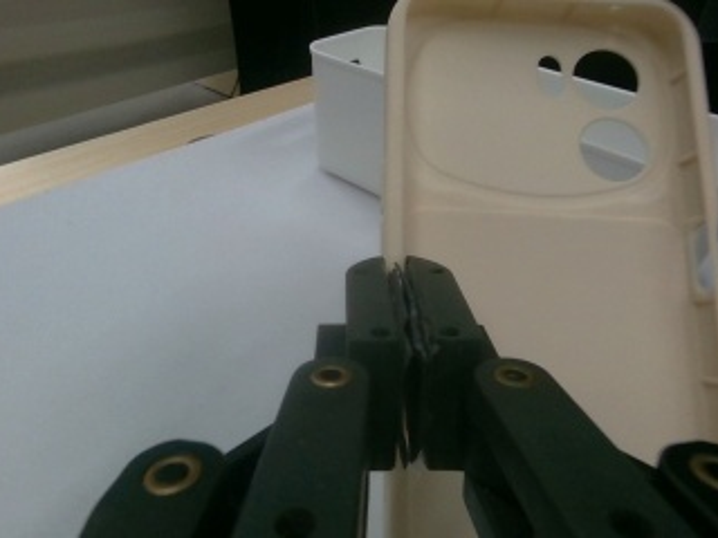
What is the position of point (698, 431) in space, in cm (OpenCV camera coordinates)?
(7.1, 3.4, 10.3)

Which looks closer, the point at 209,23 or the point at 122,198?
the point at 122,198

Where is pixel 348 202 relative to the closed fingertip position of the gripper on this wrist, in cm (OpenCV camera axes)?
(-1.5, -5.6, 24.7)

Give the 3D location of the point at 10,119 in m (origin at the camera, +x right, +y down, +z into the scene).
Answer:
(-0.920, -0.394, 1.253)

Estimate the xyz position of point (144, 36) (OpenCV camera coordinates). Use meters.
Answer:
(-0.634, -0.687, 1.418)

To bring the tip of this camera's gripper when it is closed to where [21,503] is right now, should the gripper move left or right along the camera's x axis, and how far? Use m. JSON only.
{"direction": "left", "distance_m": 0.137}

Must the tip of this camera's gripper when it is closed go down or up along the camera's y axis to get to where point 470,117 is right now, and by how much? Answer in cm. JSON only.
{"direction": "up", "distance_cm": 4.5}

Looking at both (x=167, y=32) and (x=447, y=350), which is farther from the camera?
(x=167, y=32)

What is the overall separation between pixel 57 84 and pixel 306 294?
1390 mm

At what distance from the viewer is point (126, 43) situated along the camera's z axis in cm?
139.0

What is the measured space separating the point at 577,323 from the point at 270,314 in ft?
0.622

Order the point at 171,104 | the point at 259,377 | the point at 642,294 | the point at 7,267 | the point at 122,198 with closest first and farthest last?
the point at 642,294
the point at 259,377
the point at 7,267
the point at 122,198
the point at 171,104

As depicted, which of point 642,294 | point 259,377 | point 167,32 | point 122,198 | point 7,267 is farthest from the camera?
point 167,32

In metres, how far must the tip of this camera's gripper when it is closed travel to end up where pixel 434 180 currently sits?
0.031

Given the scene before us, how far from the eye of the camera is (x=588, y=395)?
104 mm

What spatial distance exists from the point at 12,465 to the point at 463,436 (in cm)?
20.9

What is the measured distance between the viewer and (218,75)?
66.22 inches

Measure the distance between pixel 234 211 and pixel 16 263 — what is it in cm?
13.4

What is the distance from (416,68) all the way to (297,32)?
130.1cm

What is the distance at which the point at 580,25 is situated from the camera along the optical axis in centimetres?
12.8

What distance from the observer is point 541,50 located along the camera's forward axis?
0.126m

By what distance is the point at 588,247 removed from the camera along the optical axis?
11.0cm

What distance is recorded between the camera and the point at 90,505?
186 millimetres

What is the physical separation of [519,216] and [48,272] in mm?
274

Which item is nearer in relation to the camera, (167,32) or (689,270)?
(689,270)

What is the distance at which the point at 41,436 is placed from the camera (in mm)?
204

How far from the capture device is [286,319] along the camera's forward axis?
0.878 feet
